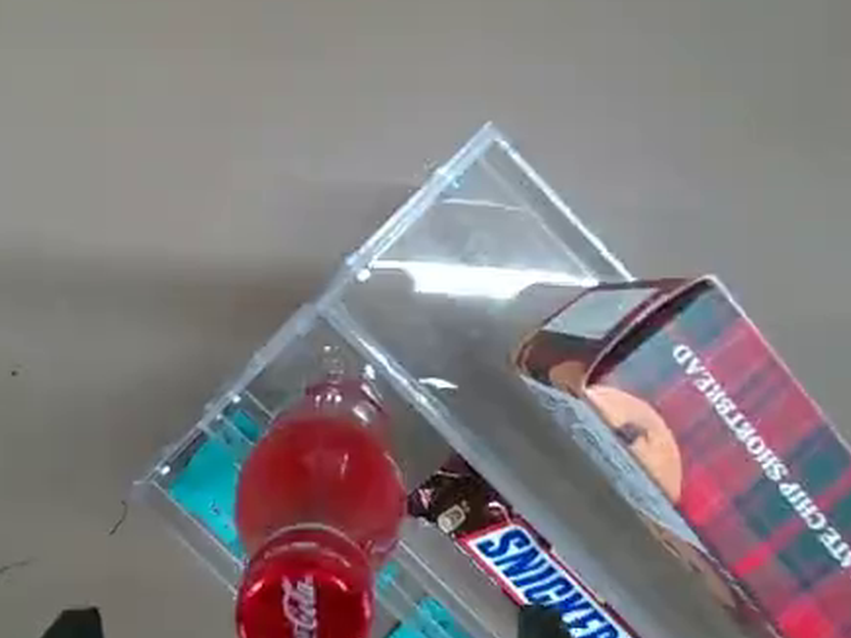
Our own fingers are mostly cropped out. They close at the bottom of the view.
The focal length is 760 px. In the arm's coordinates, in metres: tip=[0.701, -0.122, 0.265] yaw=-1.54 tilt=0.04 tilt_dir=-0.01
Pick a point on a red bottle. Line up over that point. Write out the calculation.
Red bottle: pixel (323, 498)
Going straight down, the gripper lands at: (317, 615)
Gap right in the image ≈ -0.001 m
Gap up in the image ≈ 0.015 m
Image right, in the arm's axes = (cos(yaw), sin(yaw)) = (cos(-1.54), sin(-1.54)) = (0.031, -1.000)
Image up, in the arm's axes = (-sin(yaw), cos(yaw)) = (1.000, 0.031)
Move = gap right · image right + gap up · image up = -0.001 · (0.031, -1.000) + 0.015 · (1.000, 0.031) = (0.015, 0.001) m
Target = tip + move = (0.701, -0.122) + (0.015, 0.001) = (0.716, -0.121) m
Distance to move = √(0.015² + 0.001²) = 0.015 m
Lined up to begin with (within 0.02 m)? 0.015 < 0.02, so yes
